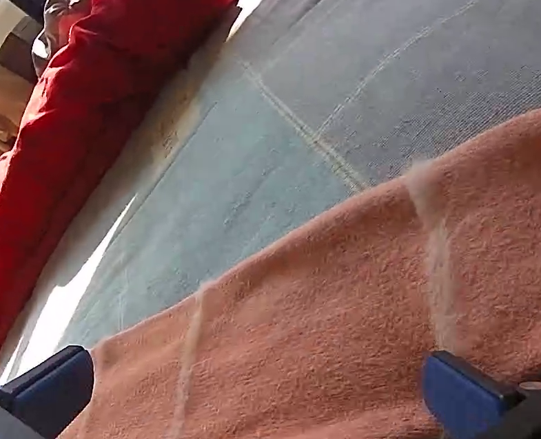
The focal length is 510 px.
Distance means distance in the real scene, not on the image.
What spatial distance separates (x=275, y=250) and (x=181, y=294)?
94mm

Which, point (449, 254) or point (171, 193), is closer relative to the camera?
point (449, 254)

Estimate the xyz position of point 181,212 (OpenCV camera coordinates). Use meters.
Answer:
(-0.064, -0.005, 0.367)

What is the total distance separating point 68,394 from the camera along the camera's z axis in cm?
11.0

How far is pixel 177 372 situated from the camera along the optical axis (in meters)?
0.238

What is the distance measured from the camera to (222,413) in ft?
0.639

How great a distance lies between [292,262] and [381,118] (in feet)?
0.270

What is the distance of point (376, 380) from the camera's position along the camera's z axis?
0.150 meters

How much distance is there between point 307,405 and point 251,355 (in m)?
0.045

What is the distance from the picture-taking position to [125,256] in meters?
0.421

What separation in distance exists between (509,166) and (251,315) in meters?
0.123

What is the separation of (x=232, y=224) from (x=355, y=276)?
0.122 meters

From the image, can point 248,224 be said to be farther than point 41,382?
Yes

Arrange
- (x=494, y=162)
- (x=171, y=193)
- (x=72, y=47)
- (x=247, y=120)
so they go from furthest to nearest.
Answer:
(x=72, y=47)
(x=171, y=193)
(x=247, y=120)
(x=494, y=162)

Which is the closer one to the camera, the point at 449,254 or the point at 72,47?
the point at 449,254

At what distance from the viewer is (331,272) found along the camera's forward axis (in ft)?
0.637

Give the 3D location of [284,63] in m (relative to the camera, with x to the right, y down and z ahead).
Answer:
(0.011, -0.117, 0.373)

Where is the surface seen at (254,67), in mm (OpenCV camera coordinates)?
(-13, -128, 419)

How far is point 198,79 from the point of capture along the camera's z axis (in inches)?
21.18

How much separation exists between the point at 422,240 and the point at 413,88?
0.324 ft

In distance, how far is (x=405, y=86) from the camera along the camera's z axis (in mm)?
239

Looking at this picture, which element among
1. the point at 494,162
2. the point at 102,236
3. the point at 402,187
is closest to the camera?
the point at 494,162

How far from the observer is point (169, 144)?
1.621 feet
